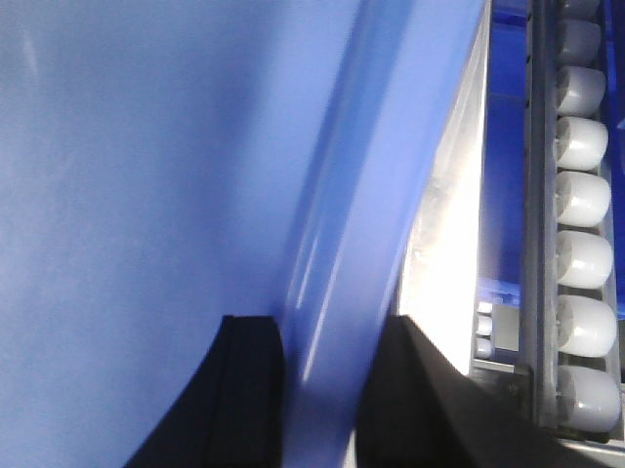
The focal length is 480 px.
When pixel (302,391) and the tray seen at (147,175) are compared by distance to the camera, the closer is pixel (302,391).
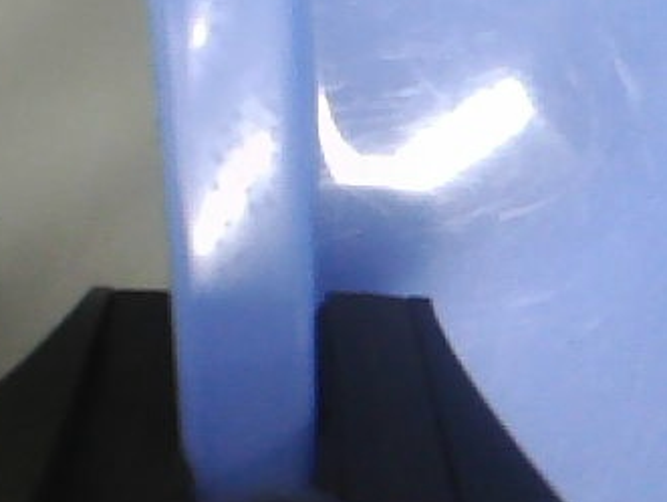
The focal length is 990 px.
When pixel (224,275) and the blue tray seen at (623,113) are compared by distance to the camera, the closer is pixel (224,275).
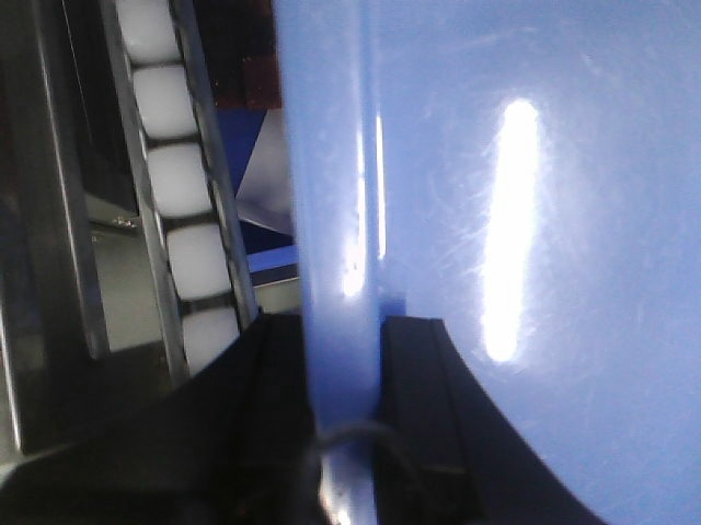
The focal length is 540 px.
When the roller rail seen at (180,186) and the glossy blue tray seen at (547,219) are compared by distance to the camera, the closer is the glossy blue tray.
